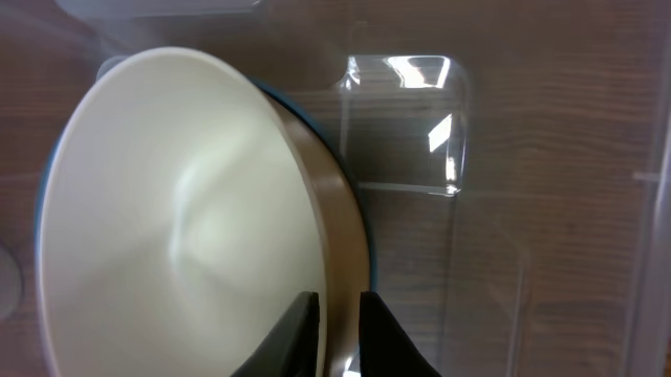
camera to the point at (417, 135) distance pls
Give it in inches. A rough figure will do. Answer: 8 in
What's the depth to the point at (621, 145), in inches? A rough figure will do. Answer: 7 in
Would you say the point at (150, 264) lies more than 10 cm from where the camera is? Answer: yes
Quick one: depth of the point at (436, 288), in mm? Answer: 204 mm
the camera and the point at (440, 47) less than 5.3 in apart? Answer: no
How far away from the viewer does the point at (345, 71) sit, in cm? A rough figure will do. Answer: 20 cm
